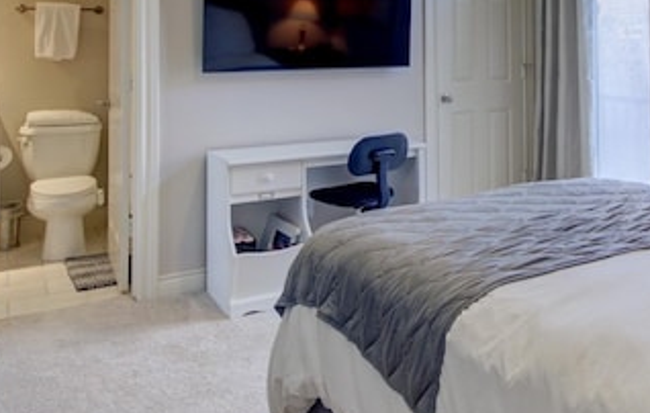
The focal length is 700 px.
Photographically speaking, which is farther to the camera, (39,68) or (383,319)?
(39,68)

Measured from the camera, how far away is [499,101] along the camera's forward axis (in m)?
4.58

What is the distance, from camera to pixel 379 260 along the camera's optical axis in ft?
5.84

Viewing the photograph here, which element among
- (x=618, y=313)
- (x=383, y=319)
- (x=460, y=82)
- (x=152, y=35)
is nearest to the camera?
(x=618, y=313)

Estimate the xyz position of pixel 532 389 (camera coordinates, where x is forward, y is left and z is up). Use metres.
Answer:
(1.22, -0.36, -0.32)

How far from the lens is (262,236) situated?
159 inches

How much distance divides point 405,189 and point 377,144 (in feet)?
2.64

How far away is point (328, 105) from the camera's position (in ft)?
13.3

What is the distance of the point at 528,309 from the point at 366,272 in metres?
0.51

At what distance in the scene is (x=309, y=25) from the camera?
3.84m

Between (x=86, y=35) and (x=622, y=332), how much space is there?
4690 mm

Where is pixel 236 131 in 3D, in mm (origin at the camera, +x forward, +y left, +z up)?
(3851, 471, 412)

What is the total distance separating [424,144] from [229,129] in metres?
1.19

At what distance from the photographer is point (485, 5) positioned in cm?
441

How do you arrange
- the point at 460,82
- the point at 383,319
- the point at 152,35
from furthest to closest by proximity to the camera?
the point at 460,82 > the point at 152,35 > the point at 383,319

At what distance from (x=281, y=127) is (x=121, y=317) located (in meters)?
1.27

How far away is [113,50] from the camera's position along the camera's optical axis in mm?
4168

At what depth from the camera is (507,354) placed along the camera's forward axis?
1294 mm

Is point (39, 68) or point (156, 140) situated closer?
point (156, 140)

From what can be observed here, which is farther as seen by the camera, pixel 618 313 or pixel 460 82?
pixel 460 82

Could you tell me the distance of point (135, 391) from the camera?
2802 millimetres

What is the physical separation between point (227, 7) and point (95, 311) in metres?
1.66

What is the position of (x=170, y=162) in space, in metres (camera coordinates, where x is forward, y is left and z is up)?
(3.73, 0.78, 0.24)
